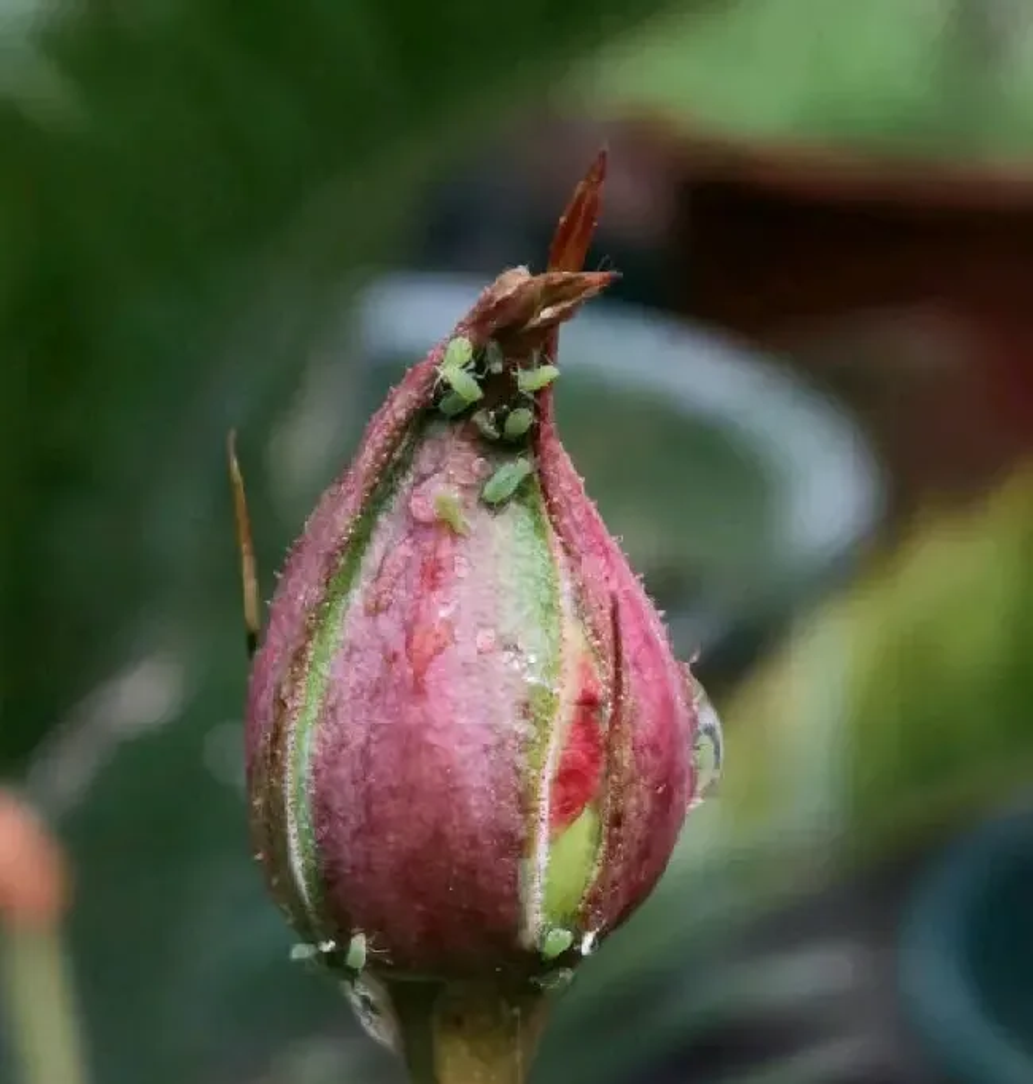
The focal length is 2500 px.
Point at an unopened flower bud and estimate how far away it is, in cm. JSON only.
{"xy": [471, 677], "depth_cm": 10.2}
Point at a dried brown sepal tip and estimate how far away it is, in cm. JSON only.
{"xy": [243, 547], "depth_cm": 11.0}
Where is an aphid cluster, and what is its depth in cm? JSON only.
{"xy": [493, 406], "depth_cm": 10.3}
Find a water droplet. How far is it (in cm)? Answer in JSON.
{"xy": [706, 747], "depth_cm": 11.5}
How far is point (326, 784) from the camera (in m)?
0.104
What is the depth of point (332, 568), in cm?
10.4
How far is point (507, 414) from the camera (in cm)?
10.3
